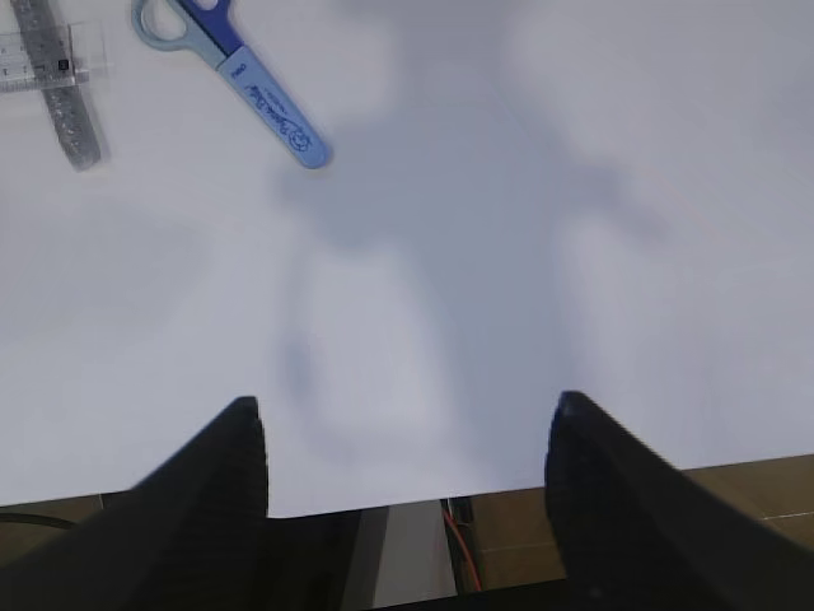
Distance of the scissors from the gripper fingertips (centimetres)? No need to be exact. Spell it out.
twenty-six centimetres
